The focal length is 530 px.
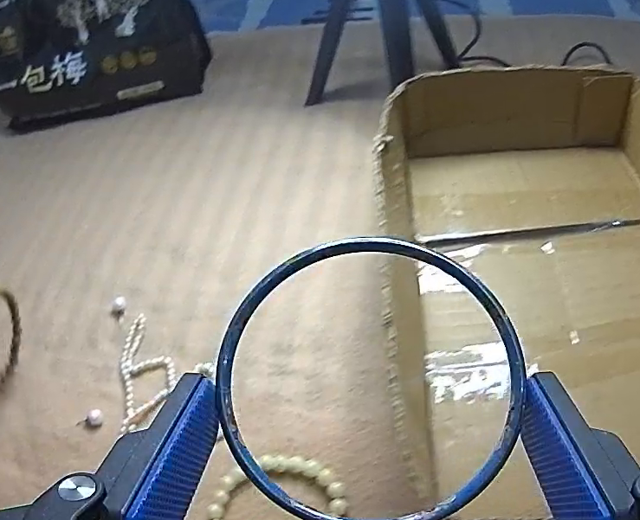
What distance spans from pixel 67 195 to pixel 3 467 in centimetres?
23.1

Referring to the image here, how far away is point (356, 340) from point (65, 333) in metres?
0.189

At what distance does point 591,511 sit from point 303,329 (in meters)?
0.224

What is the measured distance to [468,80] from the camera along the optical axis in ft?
1.016

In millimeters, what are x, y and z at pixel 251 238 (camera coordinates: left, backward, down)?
(44, -338, -14)

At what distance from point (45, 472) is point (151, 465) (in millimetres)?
232

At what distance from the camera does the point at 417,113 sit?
12.92 inches

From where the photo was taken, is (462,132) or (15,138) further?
(15,138)

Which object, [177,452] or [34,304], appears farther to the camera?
[34,304]

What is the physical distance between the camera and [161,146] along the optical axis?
42.5 cm

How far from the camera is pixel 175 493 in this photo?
85 mm

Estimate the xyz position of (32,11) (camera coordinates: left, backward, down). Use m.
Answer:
(0.280, -0.415, -0.231)

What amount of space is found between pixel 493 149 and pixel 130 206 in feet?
0.870

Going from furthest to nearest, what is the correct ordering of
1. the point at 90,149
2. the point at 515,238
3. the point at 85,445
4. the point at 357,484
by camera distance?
the point at 90,149 → the point at 515,238 → the point at 85,445 → the point at 357,484

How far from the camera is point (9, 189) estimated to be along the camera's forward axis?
0.435m

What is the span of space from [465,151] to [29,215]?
1.153 ft

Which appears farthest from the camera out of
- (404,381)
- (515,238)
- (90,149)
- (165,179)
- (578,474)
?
(90,149)

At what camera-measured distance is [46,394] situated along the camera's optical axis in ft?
0.945

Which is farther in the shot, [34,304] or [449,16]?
[449,16]

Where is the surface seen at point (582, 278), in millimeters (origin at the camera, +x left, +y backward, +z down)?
(-142, -265, 11)

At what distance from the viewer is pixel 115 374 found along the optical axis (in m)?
0.290

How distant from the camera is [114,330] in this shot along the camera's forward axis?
310 millimetres

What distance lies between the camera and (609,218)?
285 mm
